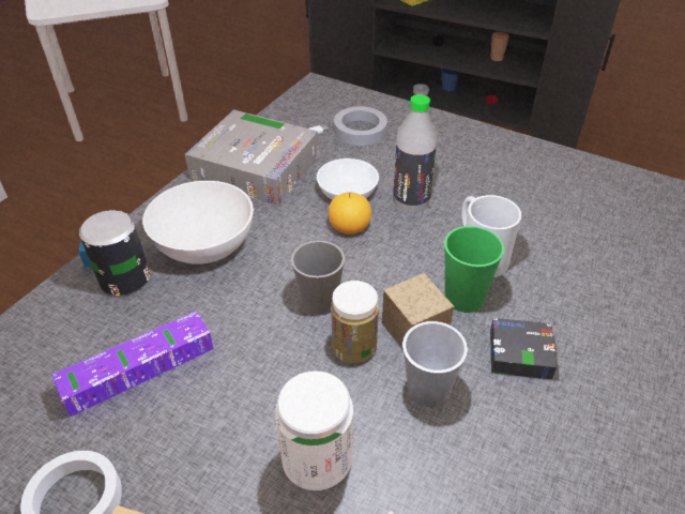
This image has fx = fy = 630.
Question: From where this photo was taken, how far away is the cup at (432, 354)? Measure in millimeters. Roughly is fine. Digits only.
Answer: 822

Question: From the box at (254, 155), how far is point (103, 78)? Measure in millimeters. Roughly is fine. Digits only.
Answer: 1869

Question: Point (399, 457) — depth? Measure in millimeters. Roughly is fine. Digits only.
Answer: 757

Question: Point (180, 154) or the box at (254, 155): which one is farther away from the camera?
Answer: point (180, 154)

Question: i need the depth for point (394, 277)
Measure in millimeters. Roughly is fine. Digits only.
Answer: 975

